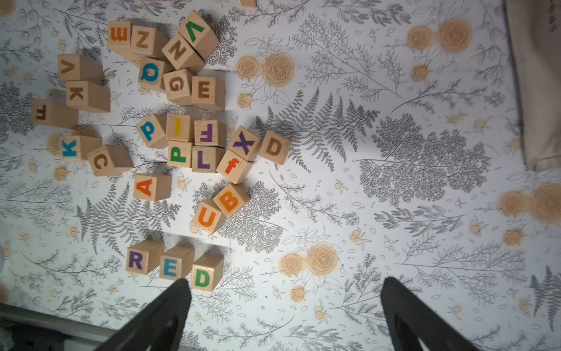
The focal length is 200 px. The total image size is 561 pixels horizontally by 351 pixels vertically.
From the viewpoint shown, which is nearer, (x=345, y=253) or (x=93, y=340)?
(x=345, y=253)

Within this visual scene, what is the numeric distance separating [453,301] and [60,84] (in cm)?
59.9

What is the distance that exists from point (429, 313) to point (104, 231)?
37.8cm

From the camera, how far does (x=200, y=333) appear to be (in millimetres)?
278

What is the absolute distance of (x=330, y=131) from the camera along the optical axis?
25.2 centimetres

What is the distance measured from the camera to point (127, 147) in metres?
0.275

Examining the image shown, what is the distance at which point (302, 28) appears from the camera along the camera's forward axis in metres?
0.250

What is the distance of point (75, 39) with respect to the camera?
0.900 ft

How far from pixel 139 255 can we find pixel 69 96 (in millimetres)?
205

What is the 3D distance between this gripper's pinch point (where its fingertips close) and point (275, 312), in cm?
21.2

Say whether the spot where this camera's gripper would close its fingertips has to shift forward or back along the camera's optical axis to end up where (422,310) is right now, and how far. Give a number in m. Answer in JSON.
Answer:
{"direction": "back", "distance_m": 0.020}

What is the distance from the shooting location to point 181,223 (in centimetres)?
27.4

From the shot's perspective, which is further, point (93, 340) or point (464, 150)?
point (93, 340)

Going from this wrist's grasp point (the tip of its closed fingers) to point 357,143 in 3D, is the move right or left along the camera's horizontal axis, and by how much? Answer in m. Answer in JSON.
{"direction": "right", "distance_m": 0.094}

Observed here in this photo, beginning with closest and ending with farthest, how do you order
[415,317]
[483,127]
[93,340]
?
[415,317], [483,127], [93,340]

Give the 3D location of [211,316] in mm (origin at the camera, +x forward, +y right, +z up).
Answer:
(276, -102, -184)

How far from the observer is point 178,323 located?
89 mm

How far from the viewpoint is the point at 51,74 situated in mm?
279

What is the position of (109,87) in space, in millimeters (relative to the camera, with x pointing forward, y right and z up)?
(273, -243, 116)

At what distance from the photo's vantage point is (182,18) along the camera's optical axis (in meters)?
0.261

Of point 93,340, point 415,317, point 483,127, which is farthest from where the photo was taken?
point 93,340

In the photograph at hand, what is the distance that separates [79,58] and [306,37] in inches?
11.20

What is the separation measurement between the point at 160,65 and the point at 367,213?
0.307 meters

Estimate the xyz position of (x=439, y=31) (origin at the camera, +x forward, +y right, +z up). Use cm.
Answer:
(23.8, 18.9, 16.5)

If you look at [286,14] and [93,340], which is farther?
[93,340]

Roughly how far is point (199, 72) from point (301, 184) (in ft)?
0.638

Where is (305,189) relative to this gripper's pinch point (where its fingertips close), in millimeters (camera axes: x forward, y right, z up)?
(163, 28, 36)
